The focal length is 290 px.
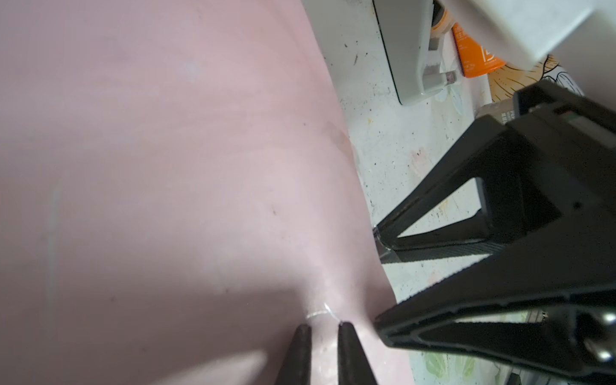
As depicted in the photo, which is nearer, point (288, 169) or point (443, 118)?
point (288, 169)

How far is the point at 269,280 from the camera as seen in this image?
0.089 meters

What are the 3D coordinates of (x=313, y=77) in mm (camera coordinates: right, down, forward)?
(2, -40, 104)

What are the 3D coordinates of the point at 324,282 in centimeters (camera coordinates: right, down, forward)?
(0.6, 2.9, 10.4)

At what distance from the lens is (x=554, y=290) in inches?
2.85

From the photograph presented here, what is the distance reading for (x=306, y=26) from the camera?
4.18 inches

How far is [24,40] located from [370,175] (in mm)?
216

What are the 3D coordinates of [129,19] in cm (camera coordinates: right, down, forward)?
(-3.9, -3.6, 6.5)

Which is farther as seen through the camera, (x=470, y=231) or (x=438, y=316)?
(x=470, y=231)

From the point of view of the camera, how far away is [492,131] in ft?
0.370

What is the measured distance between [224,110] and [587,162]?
0.109 meters

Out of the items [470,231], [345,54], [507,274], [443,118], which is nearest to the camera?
[507,274]

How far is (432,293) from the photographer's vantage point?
9.8 cm

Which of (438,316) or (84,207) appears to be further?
(438,316)

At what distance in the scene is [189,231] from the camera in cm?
7.2

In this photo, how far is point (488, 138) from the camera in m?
0.113

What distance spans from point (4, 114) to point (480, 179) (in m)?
0.144

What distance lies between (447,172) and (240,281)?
9.2 cm

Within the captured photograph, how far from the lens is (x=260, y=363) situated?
8.7cm

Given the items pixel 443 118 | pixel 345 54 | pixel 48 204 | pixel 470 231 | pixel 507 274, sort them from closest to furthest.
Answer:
pixel 48 204
pixel 507 274
pixel 470 231
pixel 345 54
pixel 443 118

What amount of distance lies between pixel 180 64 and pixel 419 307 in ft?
0.331

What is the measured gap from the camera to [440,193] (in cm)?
12.2

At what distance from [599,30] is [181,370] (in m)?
0.122
